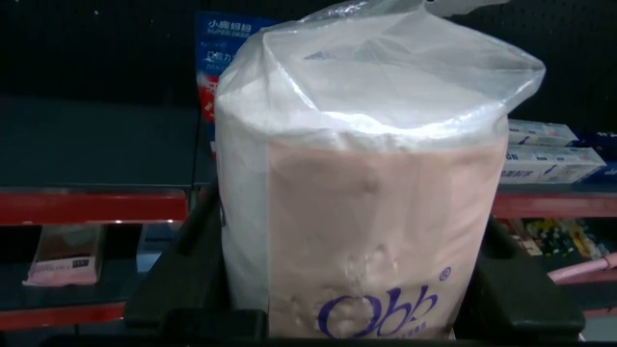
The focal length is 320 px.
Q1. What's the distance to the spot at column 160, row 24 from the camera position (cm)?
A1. 50.1 cm from the camera.

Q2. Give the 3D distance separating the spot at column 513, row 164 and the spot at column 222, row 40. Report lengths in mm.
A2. I'd say 426 mm.

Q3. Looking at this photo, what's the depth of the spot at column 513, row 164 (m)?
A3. Its depth is about 0.457 m.

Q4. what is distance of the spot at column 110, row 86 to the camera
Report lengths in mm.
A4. 466 mm.

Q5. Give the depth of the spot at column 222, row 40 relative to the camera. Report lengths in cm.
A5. The spot at column 222, row 40 sits about 28.1 cm away.

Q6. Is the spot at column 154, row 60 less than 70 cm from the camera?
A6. Yep

